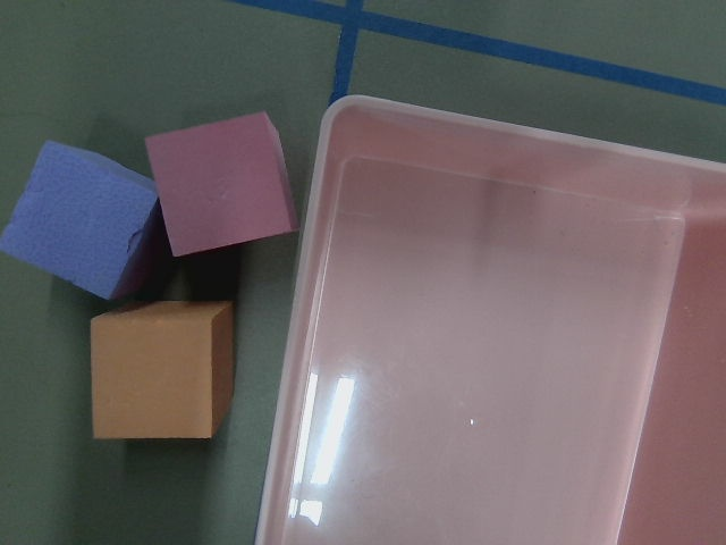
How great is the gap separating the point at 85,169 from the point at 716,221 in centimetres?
34.6

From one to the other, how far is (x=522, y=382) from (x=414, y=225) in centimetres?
11.9

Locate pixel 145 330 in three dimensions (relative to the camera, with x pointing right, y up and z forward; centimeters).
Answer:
(-10.6, -2.9, 25.4)

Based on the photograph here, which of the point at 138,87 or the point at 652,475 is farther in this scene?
the point at 652,475

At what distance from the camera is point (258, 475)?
1.062 feet

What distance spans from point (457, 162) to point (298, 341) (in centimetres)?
13.5

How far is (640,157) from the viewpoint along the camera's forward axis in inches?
8.77

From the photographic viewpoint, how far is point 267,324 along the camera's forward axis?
316 millimetres

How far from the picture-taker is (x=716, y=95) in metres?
0.32

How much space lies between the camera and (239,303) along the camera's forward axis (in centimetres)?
31.4

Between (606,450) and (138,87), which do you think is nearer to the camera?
(138,87)

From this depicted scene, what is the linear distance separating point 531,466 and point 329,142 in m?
0.24

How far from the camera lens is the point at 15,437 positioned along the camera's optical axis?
1.022ft

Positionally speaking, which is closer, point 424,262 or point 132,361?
point 132,361

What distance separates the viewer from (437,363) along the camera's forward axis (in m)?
0.32

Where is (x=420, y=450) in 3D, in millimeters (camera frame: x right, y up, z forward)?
(36, -112, 327)

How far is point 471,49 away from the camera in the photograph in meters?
0.31

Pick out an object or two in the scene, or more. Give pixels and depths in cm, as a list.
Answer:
- pink tray (330, 444): 32.4 cm
